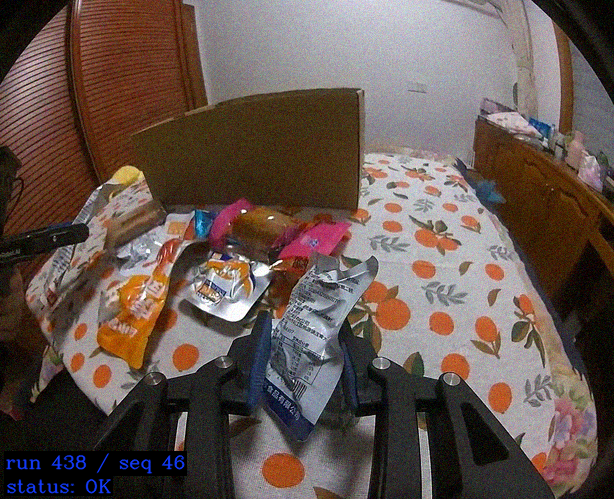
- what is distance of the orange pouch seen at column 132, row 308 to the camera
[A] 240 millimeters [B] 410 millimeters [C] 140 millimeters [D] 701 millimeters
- [C] 140 millimeters
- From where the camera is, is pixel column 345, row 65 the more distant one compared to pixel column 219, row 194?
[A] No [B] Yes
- [B] Yes
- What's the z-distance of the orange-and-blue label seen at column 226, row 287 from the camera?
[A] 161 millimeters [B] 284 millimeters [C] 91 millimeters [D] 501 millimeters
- [A] 161 millimeters
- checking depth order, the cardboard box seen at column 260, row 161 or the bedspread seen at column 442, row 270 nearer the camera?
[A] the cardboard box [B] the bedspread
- [B] the bedspread
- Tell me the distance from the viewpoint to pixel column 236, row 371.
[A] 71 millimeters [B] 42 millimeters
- [A] 71 millimeters
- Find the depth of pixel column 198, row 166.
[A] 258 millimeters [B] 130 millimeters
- [A] 258 millimeters
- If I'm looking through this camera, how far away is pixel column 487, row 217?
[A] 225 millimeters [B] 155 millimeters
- [A] 225 millimeters
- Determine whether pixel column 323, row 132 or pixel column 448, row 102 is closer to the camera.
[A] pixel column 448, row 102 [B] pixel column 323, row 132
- [B] pixel column 323, row 132
